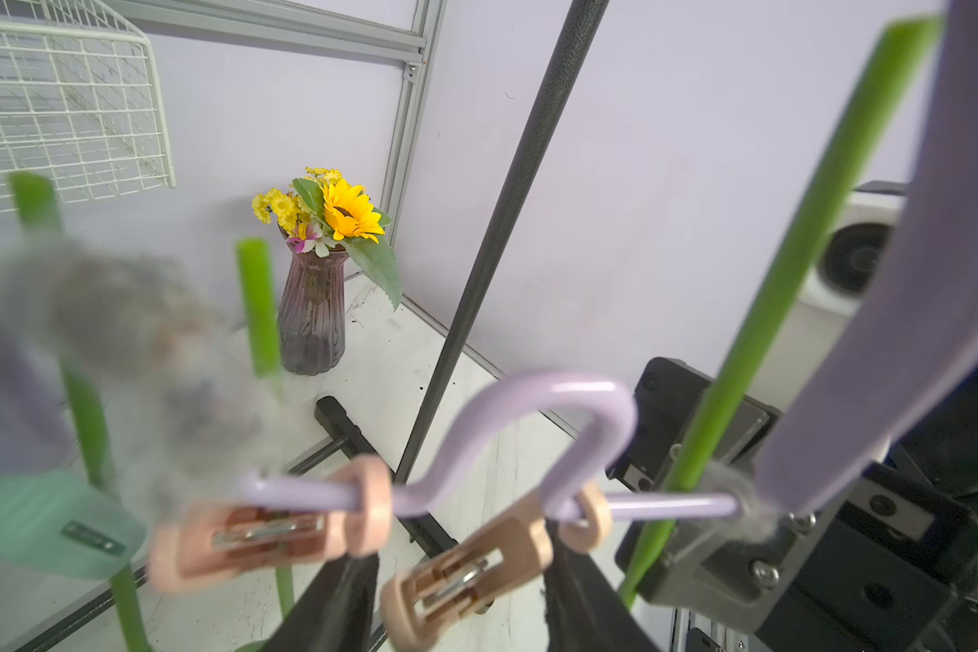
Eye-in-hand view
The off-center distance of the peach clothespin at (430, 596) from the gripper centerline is 0.8cm to the left.
